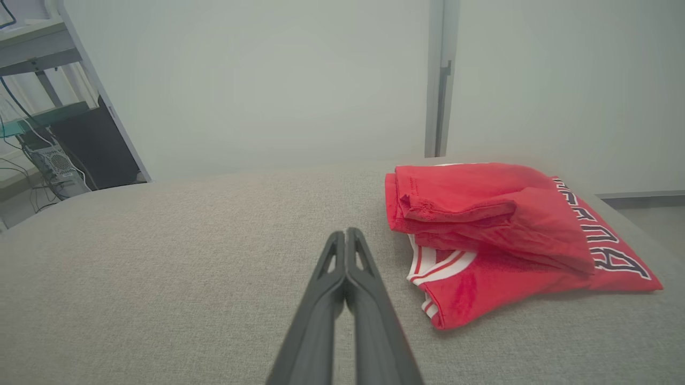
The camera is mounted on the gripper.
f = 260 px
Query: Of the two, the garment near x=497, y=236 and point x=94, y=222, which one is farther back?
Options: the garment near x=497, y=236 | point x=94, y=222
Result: point x=94, y=222
